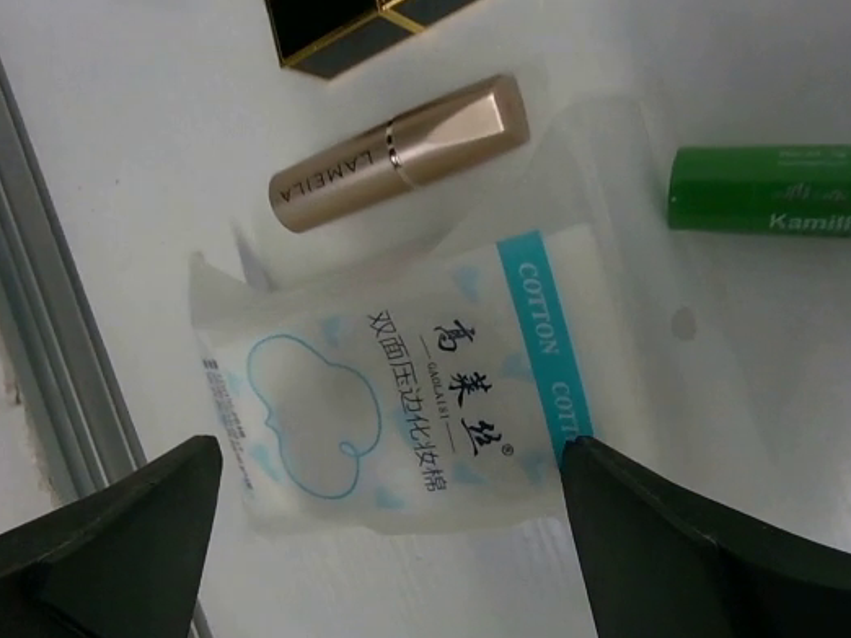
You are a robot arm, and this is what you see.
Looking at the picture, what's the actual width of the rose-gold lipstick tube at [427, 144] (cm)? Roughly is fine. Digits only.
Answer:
2
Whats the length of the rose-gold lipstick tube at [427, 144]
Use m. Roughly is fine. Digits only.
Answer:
0.08
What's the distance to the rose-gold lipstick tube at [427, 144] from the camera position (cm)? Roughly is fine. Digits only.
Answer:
17
